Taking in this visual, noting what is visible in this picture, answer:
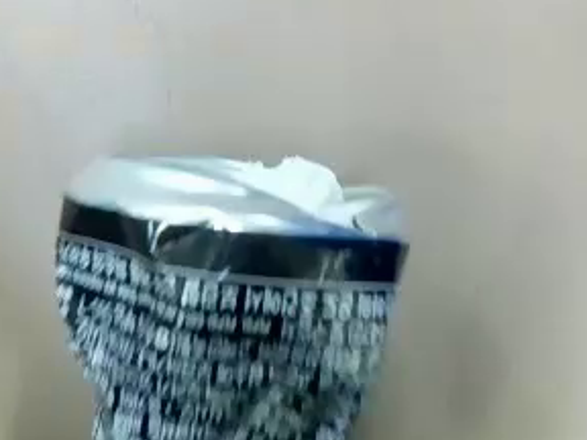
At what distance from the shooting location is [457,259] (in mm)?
159

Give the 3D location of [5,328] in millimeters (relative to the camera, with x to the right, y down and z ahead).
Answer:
(-59, 22, 141)

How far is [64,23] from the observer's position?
13.6 cm

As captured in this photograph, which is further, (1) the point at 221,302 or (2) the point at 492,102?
(2) the point at 492,102

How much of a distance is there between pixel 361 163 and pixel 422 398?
0.180ft

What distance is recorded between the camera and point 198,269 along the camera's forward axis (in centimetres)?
9.6

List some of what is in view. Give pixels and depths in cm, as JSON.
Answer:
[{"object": "crushed black can", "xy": [227, 353], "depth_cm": 9.8}]

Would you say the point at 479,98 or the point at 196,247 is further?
the point at 479,98

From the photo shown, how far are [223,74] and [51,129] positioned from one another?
35 mm

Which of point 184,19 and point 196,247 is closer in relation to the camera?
point 196,247

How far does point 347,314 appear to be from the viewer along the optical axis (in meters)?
0.10

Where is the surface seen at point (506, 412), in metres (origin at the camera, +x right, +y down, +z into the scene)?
(0.052, 0.045, 0.167)

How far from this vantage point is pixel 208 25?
0.14 metres

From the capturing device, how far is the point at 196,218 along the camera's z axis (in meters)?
0.10

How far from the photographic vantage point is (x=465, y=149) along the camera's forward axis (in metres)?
0.16

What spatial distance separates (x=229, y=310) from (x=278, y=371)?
0.01m

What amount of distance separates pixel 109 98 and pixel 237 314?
63mm

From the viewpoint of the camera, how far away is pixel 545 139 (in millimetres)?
159
